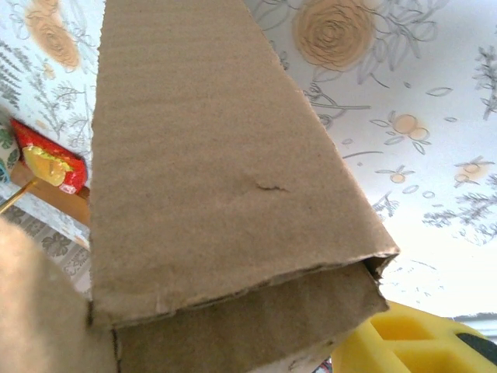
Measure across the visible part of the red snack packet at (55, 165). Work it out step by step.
Actual size ≈ 9.2 cm
Opposite edges: (19, 144), (84, 182)
Size in the image = √((84 − 19)² + (182 − 144)²) = 75 px
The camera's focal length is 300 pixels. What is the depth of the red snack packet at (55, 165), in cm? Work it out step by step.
Distance from the camera = focal length × actual size / size in the image = 300 × 9.2 / 75 = 36.8 cm
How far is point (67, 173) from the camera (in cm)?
39.3
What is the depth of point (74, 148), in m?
0.366
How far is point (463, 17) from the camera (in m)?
0.124
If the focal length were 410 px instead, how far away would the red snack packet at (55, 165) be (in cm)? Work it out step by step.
Distance from the camera = focal length × actual size / size in the image = 410 × 9.2 / 75 = 50.3 cm
